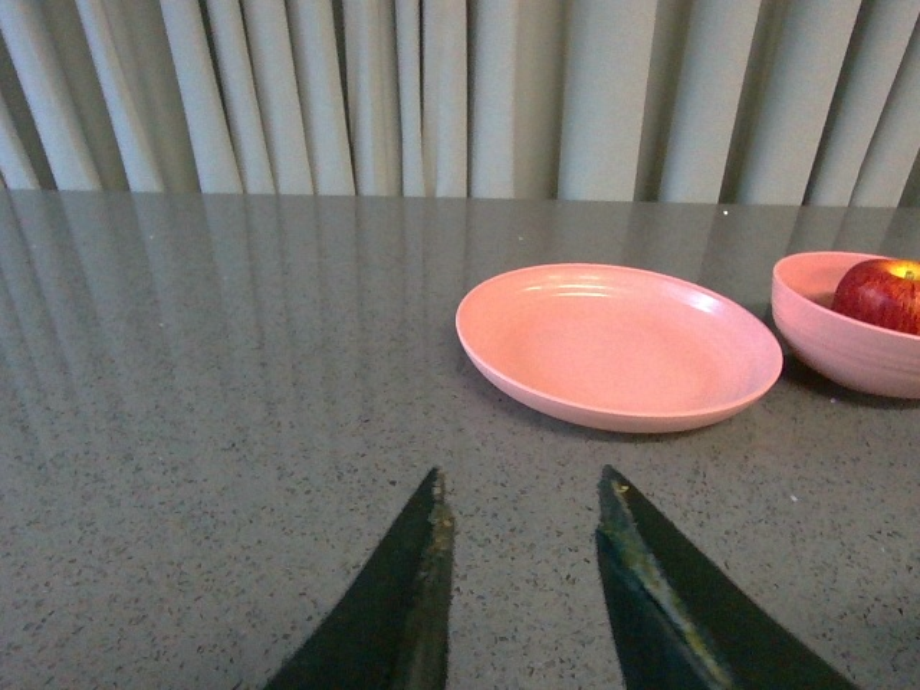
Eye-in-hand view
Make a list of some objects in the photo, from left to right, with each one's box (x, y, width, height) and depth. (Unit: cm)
1. white curtain: [0, 0, 920, 207], 64.6 cm
2. pink plate: [456, 264, 326, 169], 37.6 cm
3. pink bowl: [772, 252, 148, 146], 30.5 cm
4. red apple: [832, 259, 88, 76], 34.0 cm

